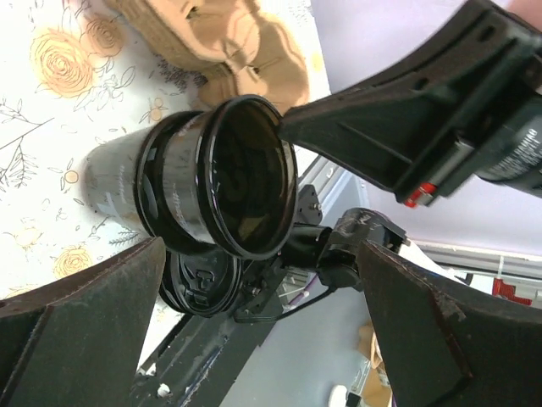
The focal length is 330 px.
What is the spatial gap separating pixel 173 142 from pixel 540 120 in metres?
0.19

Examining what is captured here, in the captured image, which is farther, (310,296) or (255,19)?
(310,296)

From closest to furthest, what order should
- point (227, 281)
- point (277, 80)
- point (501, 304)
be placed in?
point (501, 304), point (227, 281), point (277, 80)

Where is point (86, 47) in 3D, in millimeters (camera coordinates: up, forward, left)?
(115, 237, 128)

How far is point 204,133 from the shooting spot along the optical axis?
0.518 ft

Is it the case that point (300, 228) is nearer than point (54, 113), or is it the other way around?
point (54, 113)

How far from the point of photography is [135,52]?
0.876 feet

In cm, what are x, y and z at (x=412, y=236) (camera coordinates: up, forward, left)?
(-6.2, 70.0, -31.2)

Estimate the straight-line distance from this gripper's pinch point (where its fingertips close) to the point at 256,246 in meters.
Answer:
0.05

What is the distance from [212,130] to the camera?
0.517 ft

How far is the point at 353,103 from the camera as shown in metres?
0.18

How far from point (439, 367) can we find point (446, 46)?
159mm

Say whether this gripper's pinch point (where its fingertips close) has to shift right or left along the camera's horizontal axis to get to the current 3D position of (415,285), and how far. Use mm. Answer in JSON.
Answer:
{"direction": "right", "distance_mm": 44}

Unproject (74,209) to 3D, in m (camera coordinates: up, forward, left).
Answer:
(-0.002, 0.238, 0.138)

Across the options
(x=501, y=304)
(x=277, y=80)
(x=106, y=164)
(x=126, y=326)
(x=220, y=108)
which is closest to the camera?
(x=501, y=304)

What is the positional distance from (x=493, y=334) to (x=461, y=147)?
136mm

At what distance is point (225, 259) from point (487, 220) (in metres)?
0.51

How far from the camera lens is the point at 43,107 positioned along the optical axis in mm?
218

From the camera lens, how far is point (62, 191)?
9.10 inches

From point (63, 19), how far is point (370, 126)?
0.711 ft

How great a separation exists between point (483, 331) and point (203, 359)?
1.119ft

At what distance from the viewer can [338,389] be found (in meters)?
0.63

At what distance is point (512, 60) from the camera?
14.6cm

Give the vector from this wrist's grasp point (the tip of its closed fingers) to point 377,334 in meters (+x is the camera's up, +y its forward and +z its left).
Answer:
(-0.030, -0.024, -0.044)

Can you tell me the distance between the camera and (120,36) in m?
0.26

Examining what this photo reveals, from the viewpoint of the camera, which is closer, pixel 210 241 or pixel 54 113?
pixel 210 241

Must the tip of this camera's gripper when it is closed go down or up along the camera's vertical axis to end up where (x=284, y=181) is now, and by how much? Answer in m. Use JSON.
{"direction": "up", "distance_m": 0.035}
